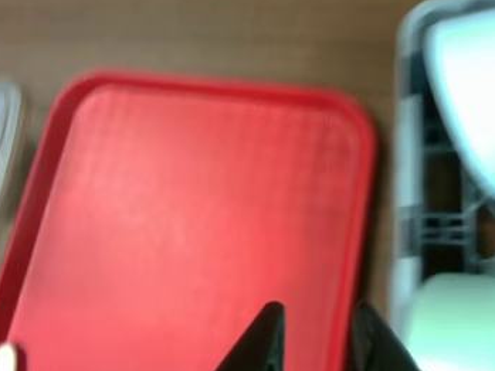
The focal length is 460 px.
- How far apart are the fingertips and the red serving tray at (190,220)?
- Approx. 12.3 inches.
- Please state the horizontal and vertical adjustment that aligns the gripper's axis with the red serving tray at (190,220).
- Left by 4.3 inches; down by 5.5 inches.
